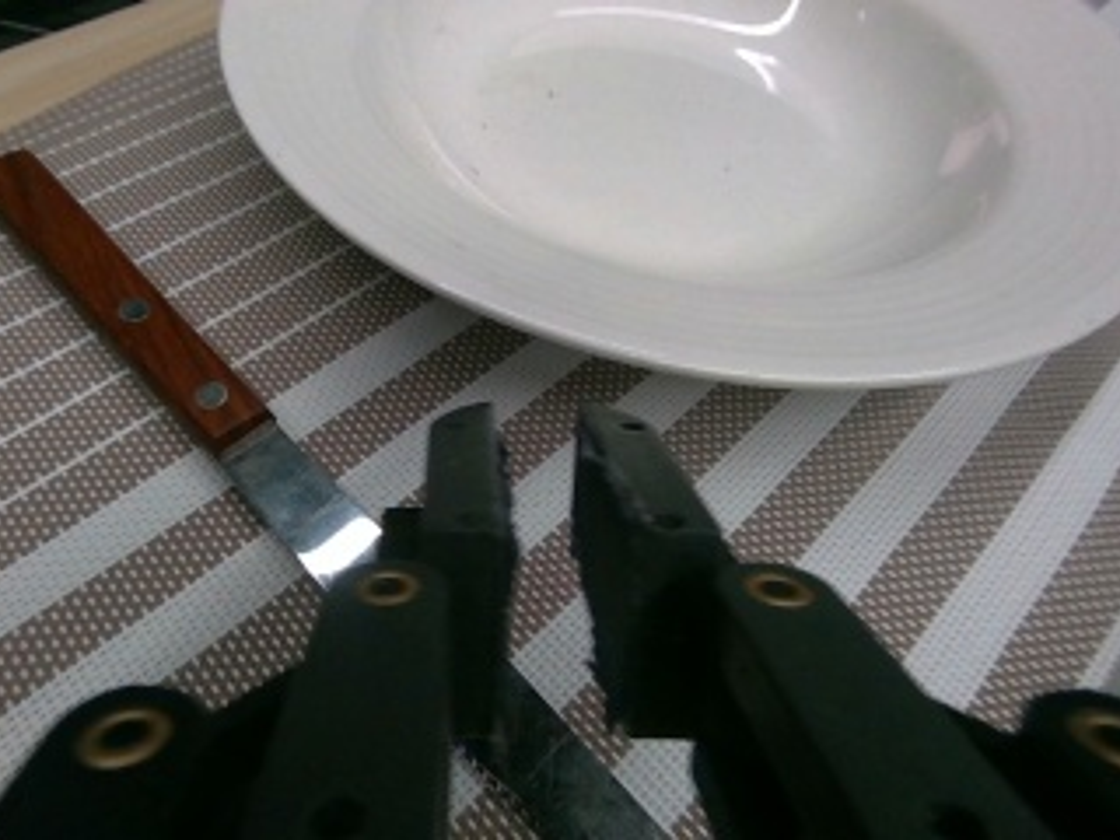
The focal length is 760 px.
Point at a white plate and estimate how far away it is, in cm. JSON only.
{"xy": [831, 194], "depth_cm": 18.5}
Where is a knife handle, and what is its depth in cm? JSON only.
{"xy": [19, 187], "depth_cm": 16.6}
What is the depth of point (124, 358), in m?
0.153
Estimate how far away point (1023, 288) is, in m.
0.137
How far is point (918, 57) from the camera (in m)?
0.196
